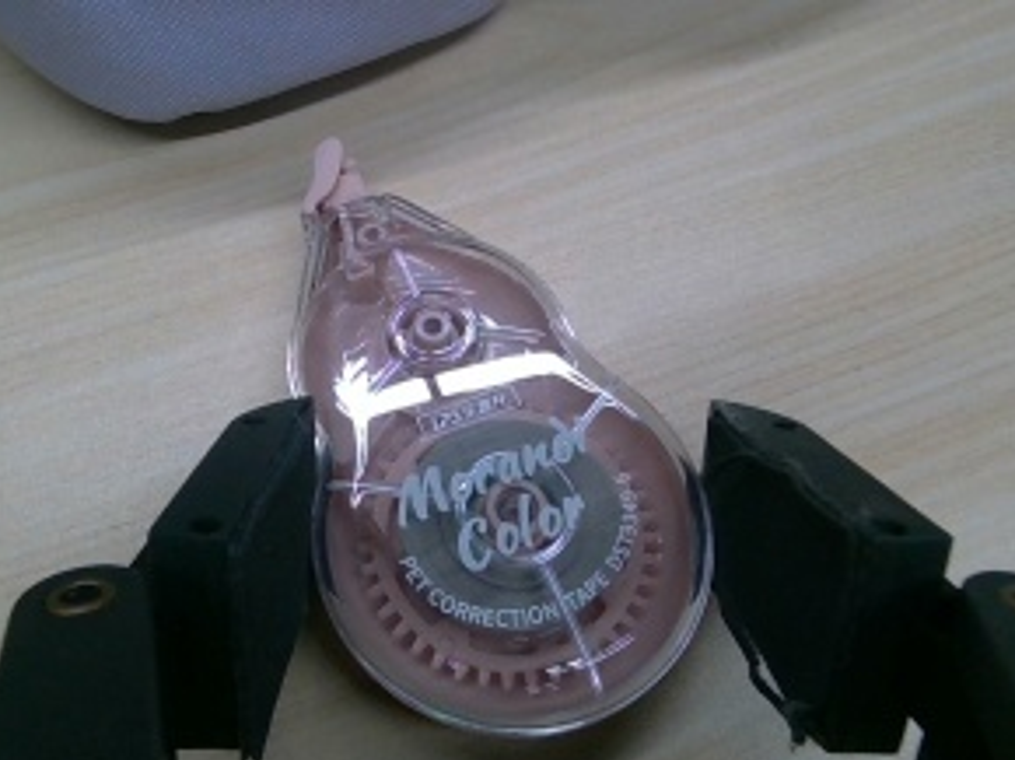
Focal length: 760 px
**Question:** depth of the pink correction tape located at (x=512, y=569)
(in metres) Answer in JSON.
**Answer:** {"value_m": 0.085}

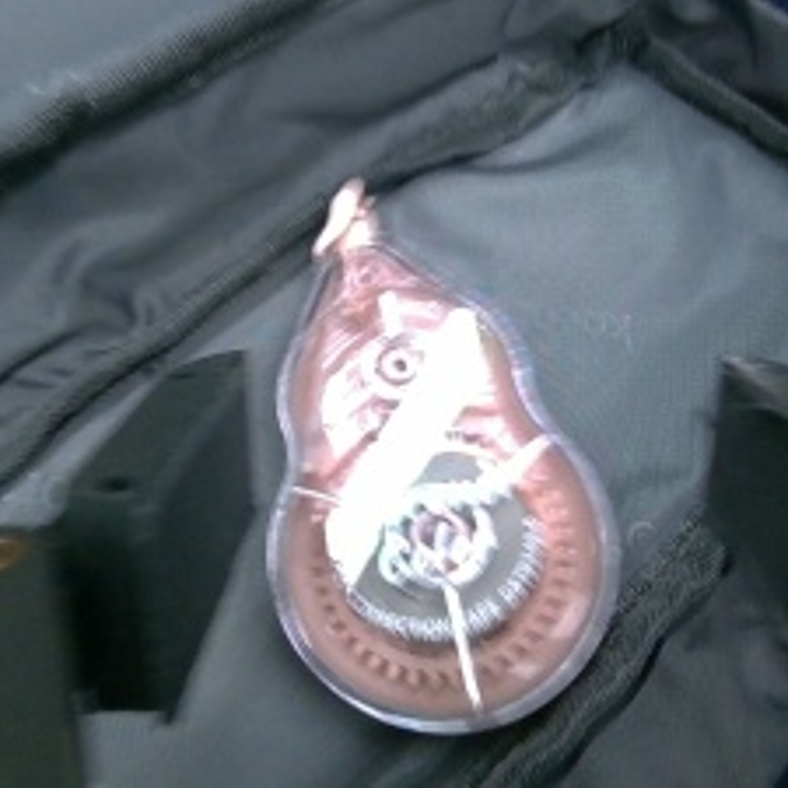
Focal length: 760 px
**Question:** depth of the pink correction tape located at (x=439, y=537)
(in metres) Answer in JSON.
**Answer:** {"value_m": 0.107}

